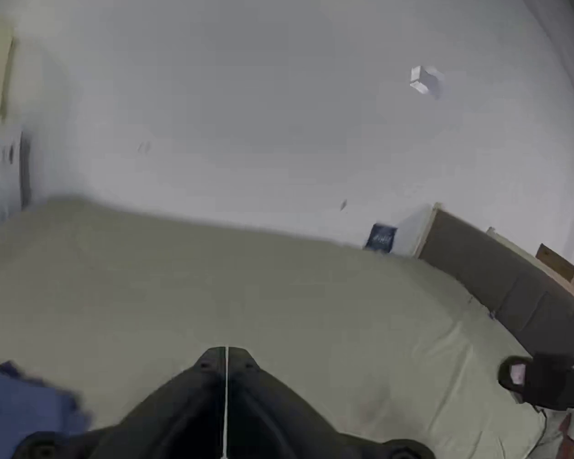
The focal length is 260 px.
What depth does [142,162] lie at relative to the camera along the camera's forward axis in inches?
38.50

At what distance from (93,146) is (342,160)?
1.153m

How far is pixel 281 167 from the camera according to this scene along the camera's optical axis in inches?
45.14

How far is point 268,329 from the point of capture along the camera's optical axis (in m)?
0.540

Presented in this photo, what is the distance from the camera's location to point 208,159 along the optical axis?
1051 mm

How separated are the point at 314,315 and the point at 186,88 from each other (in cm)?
98.2

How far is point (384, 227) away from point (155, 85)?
1.329 meters

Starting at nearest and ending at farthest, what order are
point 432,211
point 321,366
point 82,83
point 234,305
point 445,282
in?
point 321,366
point 234,305
point 82,83
point 445,282
point 432,211

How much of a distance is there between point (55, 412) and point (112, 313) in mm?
245

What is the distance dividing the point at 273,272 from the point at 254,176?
0.506 meters

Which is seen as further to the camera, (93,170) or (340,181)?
(340,181)

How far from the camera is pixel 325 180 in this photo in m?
1.221

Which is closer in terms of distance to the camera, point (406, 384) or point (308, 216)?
point (406, 384)

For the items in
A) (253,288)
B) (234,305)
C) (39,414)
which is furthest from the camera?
(253,288)

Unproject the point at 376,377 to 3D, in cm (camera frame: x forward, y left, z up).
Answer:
(48.8, -20.9, -31.1)

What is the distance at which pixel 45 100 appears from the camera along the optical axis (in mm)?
733

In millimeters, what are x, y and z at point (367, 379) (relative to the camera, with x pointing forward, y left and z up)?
(478, -184, -307)

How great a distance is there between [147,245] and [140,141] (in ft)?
1.714

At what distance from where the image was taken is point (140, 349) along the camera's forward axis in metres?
0.370

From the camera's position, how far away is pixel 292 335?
54.8 centimetres

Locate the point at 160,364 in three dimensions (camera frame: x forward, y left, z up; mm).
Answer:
(360, 204, -231)

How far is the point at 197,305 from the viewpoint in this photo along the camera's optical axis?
21.11 inches

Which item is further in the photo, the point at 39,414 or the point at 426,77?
the point at 426,77
